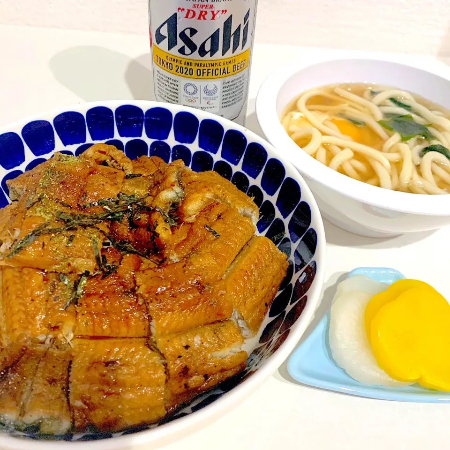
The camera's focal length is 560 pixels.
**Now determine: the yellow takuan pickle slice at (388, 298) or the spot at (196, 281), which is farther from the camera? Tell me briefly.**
The yellow takuan pickle slice at (388, 298) lies farther out.

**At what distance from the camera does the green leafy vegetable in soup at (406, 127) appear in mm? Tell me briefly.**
Approximately 348 mm.

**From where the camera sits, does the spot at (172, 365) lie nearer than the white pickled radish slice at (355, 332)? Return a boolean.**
true

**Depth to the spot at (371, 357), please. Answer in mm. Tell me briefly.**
Approximately 251 mm.

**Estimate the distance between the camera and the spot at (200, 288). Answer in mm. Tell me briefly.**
221 mm.

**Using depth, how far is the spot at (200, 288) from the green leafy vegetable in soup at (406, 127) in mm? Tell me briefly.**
My estimate is 196 mm.

